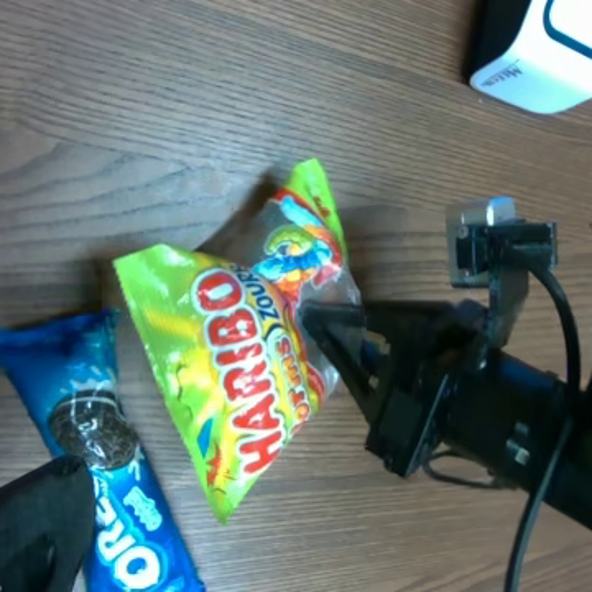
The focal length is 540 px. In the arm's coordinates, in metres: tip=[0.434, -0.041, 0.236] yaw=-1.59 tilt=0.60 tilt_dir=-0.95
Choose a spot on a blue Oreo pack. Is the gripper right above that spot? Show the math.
Blue Oreo pack: pixel (56, 356)
Going straight down, the gripper lands at: (180, 330)
Offset right in the image ≈ -0.053 m
Offset up in the image ≈ -0.014 m
Image right, in the arm's axes = (cos(yaw), sin(yaw)) = (cos(-1.59), sin(-1.59)) = (-0.019, -1.000)
Image up, in the arm's axes = (-sin(yaw), cos(yaw)) = (1.000, -0.019)
Move = offset right × image right + offset up × image up = -0.053 × (-0.019, -1.000) + (-0.014) × (1.000, -0.019) = (-0.013, 0.053) m
Goal = tip + move = (0.434, -0.041) + (-0.013, 0.053) = (0.421, 0.012) m
Length of the move = √((-0.013)² + 0.053²) = 0.055 m
Lined up (within 0.02 m)? 0.055 ≥ 0.02, so no
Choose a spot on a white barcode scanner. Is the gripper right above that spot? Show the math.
White barcode scanner: pixel (550, 41)
Going straight down, the gripper lands at: (180, 330)
Offset right in the image ≈ 0.231 m
Offset up in the image ≈ 0.171 m
Image right, in the arm's axes = (cos(yaw), sin(yaw)) = (cos(-1.59), sin(-1.59)) = (-0.019, -1.000)
Image up, in the arm's axes = (-sin(yaw), cos(yaw)) = (1.000, -0.019)
Move = offset right × image right + offset up × image up = 0.231 × (-0.019, -1.000) + 0.171 × (1.000, -0.019) = (0.167, -0.234) m
Goal = tip + move = (0.434, -0.041) + (0.167, -0.234) = (0.601, -0.275) m
Length of the move = √(0.167² + (-0.234)²) = 0.287 m
Lined up (within 0.02 m)? 0.287 ≥ 0.02, so no
